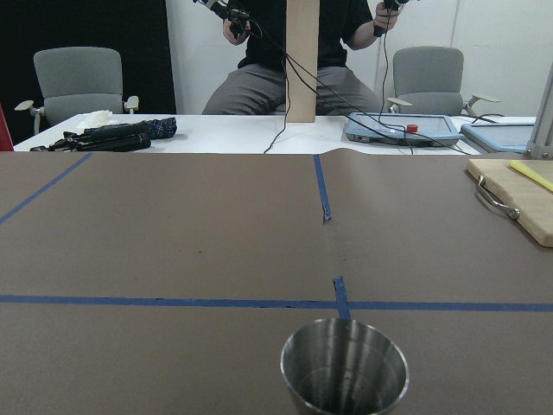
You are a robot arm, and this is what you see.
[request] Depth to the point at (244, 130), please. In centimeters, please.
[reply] approximately 122.7 centimeters
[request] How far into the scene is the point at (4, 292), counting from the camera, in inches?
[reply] approximately 14.7 inches
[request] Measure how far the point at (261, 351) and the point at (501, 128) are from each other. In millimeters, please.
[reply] approximately 1091 millimeters
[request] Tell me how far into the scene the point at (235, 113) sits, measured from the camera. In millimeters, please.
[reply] approximately 1418 millimeters
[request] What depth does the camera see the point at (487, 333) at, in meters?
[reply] approximately 0.326 meters
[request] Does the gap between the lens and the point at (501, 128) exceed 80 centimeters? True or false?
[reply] true
